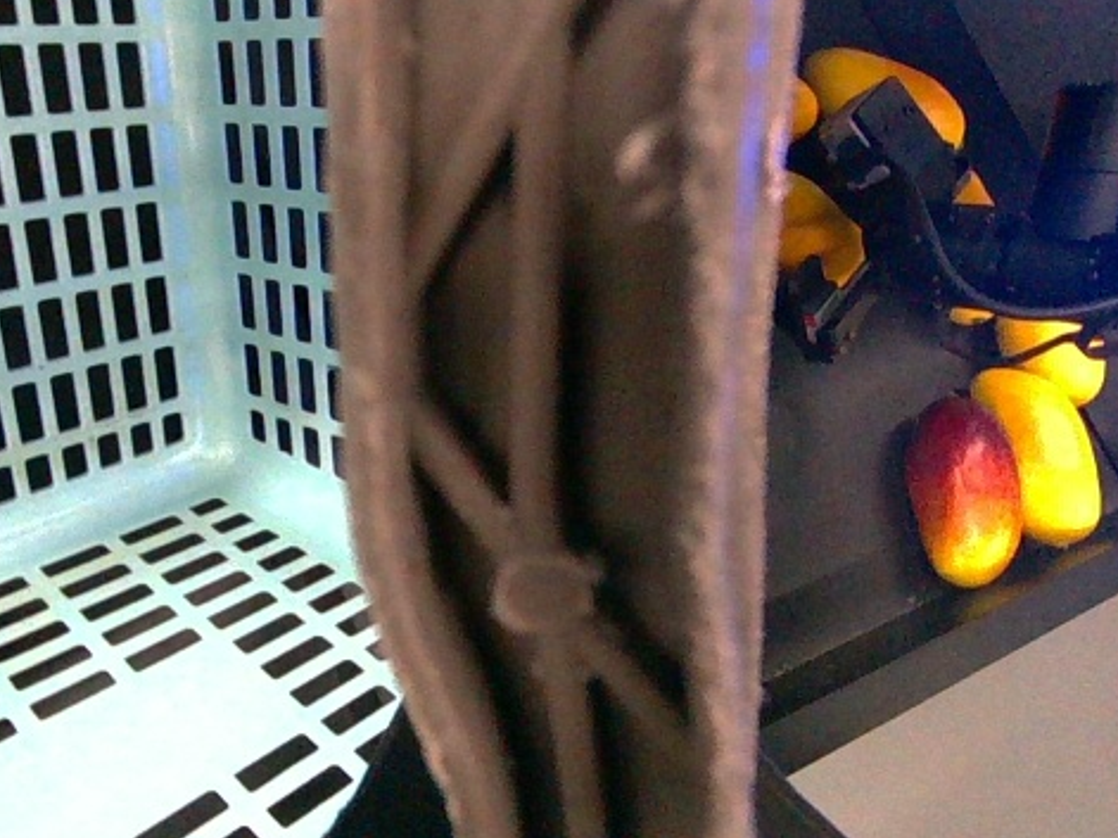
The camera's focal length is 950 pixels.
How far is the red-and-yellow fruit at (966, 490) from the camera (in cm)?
56.7
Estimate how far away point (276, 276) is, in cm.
32.0
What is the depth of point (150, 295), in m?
0.324
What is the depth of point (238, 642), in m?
0.281
